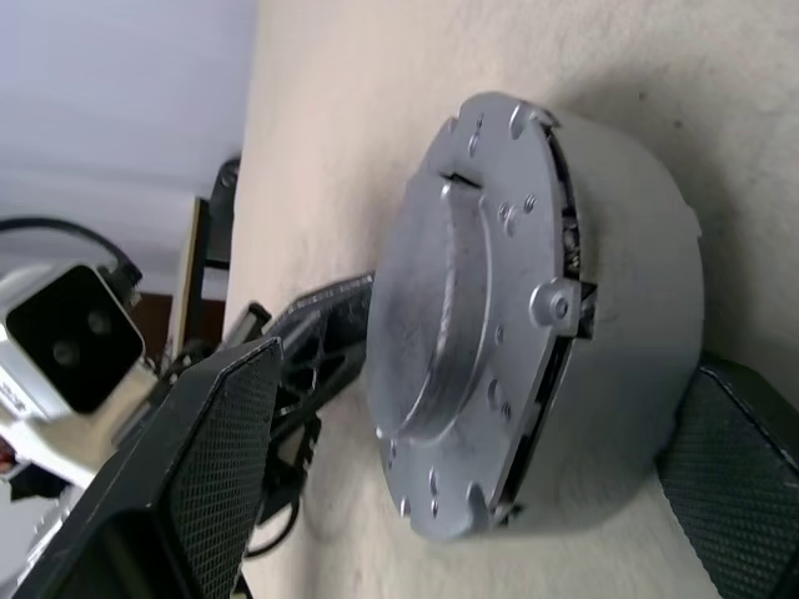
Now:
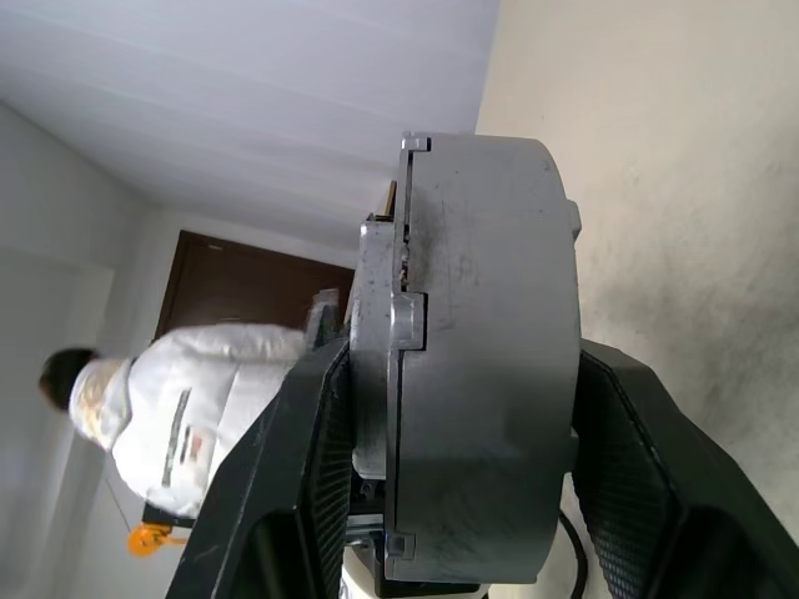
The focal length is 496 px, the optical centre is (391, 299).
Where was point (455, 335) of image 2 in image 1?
moved
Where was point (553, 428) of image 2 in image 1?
on the gripper
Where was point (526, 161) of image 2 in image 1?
moved
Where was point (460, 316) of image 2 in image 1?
moved
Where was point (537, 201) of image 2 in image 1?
moved
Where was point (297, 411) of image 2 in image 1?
on the gripper
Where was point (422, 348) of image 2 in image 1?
moved
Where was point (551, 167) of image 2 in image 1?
moved
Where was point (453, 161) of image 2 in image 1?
moved
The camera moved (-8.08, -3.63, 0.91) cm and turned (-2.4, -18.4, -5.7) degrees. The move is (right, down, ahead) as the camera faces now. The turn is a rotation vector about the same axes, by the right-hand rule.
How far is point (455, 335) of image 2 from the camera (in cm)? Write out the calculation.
Same point in image 1: it moved, so can't triangulate
Estimated depth ≈ 7.6 cm
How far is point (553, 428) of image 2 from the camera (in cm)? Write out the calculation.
Same point in image 1: it moves with the camera, so can't triangulate
Estimated depth ≈ 7.5 cm
